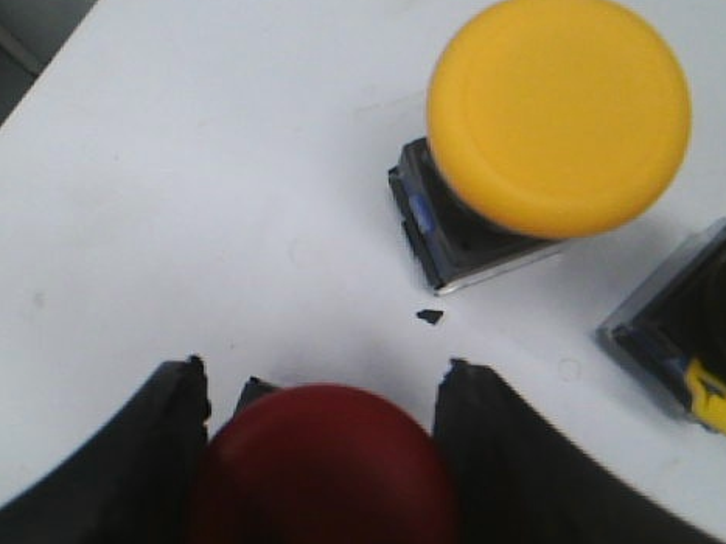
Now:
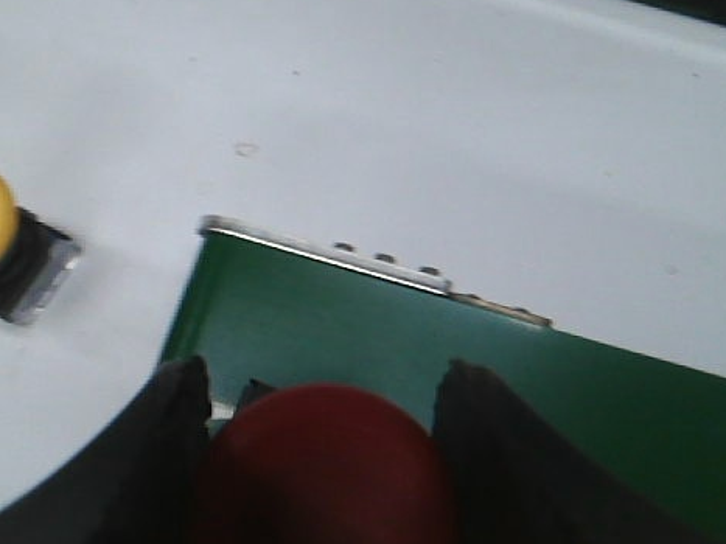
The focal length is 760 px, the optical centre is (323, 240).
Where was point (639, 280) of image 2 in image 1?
out of view
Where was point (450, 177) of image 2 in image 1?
out of view
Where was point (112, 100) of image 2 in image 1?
out of view
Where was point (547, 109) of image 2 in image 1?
out of view
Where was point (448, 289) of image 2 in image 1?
out of view
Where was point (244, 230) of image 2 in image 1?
out of view
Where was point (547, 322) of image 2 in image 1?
out of view
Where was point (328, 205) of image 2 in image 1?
out of view
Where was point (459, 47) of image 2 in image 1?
out of view
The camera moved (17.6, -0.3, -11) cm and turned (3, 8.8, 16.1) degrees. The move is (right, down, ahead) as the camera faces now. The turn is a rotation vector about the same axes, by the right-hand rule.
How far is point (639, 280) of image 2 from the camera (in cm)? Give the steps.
Match in image 1: out of view, so can't triangulate
Estimated depth ≈ 30.8 cm
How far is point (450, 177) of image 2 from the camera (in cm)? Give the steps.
Match in image 1: out of view, so can't triangulate
Estimated depth ≈ 31.6 cm
